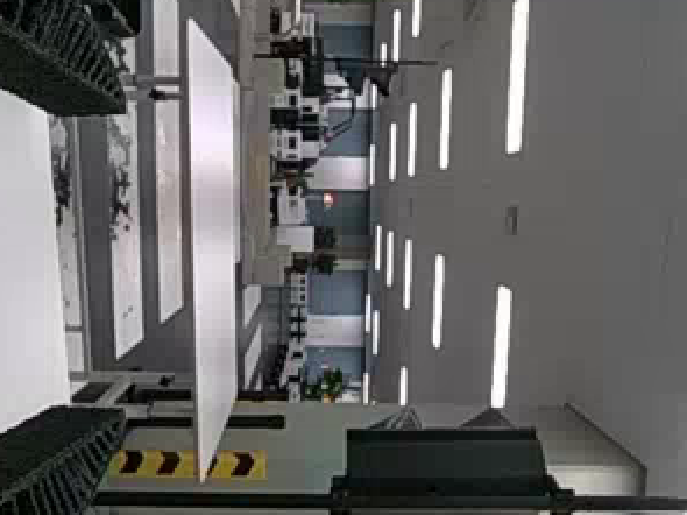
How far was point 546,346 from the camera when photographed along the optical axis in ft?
12.20

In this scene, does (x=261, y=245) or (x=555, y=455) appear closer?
(x=555, y=455)

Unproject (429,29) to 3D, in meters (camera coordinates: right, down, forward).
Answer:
(1.283, -3.429, 7.650)

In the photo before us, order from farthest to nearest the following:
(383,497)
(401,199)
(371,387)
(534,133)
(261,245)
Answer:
1. (371,387)
2. (401,199)
3. (261,245)
4. (534,133)
5. (383,497)

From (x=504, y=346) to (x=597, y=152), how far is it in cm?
200.2

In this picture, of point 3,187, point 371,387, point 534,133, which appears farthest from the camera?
point 371,387

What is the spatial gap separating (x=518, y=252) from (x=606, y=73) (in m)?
1.63

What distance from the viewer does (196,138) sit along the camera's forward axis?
1.26 m

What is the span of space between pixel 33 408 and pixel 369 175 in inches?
486.92

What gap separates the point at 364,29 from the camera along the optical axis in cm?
1201.1

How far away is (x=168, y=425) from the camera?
2.47 meters

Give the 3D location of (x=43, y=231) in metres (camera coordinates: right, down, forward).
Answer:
(-0.337, -0.029, 0.546)

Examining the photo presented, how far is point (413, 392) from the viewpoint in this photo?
27.745ft

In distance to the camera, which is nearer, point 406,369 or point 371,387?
point 406,369

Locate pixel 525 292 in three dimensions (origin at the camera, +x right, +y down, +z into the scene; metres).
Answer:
(1.444, 0.279, 4.114)

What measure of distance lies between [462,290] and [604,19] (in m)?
3.35

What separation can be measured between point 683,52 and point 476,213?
3.09 meters

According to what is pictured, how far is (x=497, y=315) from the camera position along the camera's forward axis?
4667 mm

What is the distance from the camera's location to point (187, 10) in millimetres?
3768

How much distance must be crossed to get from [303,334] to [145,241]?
33.726ft

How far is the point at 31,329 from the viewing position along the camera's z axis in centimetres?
52.6

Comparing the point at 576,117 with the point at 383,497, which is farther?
the point at 576,117

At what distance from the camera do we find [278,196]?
9599 mm
